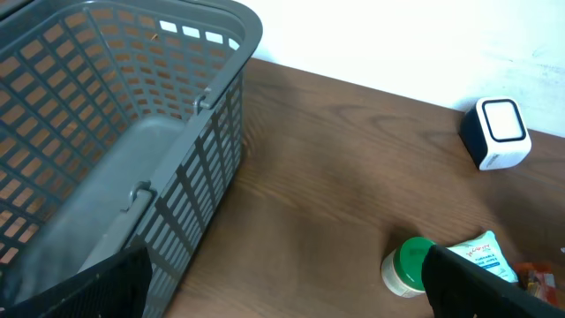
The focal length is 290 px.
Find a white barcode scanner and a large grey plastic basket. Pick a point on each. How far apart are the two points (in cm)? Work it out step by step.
White barcode scanner: pixel (493, 132), depth ≈ 52.1 cm
Large grey plastic basket: pixel (120, 67), depth ≈ 45.4 cm
Gap in the image plane ≈ 65.2 cm
Depth gap = 52.1 - 45.4 = 6.7 cm
Straight-line distance = sqrt(gap in the image plane^2 + depth gap^2) = sqrt(65.2^2 + 6.7^2) = 65.5 cm
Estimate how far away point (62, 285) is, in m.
0.067
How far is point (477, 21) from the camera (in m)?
0.494
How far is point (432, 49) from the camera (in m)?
0.558
